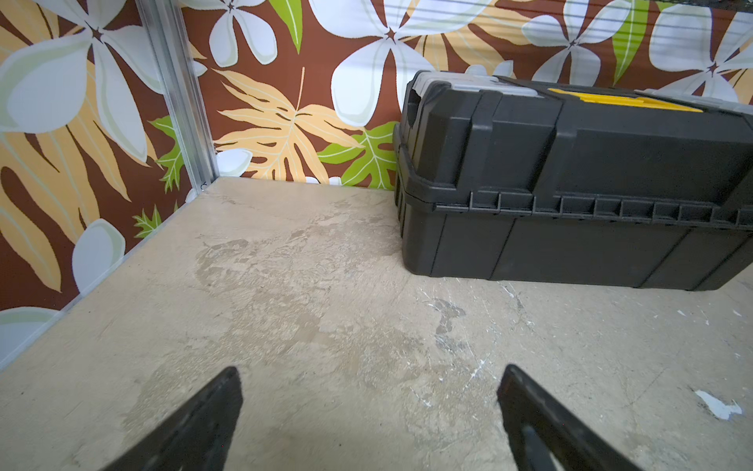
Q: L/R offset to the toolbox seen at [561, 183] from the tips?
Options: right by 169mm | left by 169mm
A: right by 169mm
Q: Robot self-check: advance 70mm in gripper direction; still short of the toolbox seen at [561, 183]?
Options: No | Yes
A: Yes
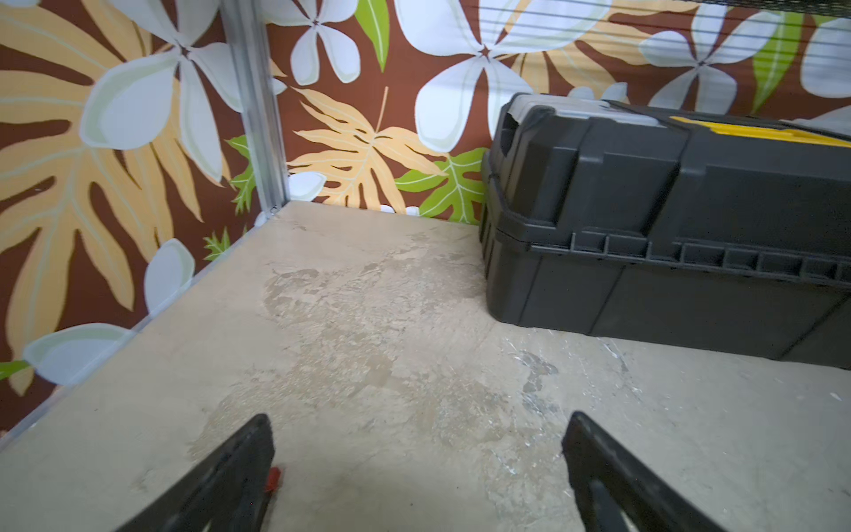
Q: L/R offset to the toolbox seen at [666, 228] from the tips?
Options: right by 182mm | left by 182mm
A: right by 182mm
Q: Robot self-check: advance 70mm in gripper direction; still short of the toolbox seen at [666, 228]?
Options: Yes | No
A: Yes
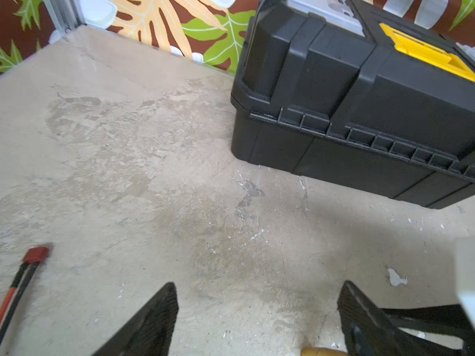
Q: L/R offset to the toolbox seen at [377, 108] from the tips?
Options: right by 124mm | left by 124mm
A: right by 124mm
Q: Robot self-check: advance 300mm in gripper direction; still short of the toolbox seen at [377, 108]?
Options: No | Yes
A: No
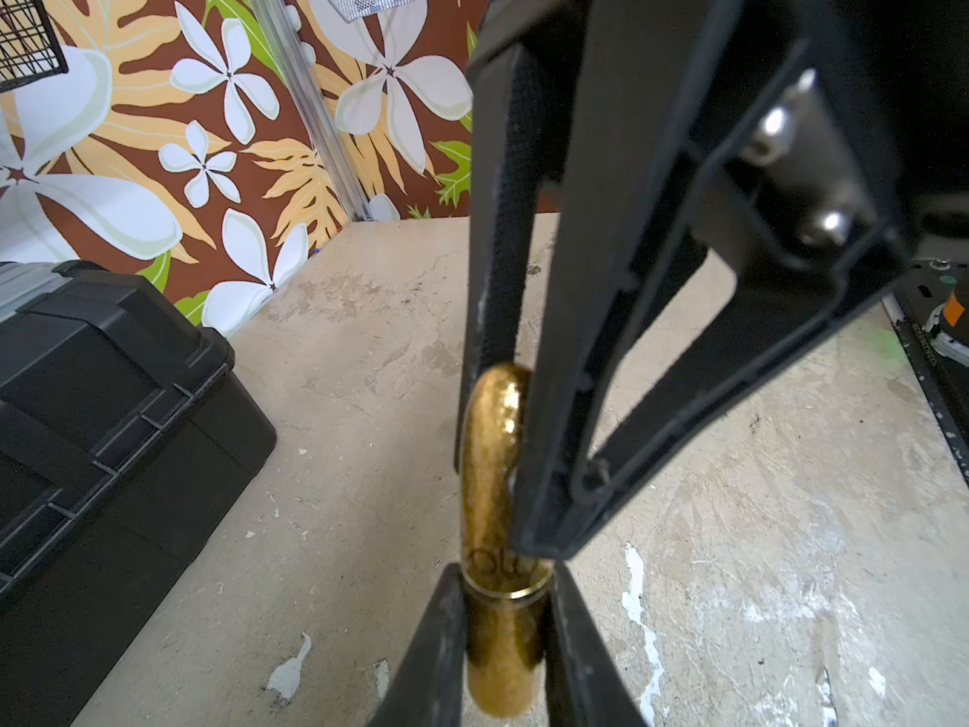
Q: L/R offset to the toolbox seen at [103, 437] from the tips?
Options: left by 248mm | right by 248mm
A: left by 248mm
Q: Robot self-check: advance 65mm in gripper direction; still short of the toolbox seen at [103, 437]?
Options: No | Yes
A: Yes
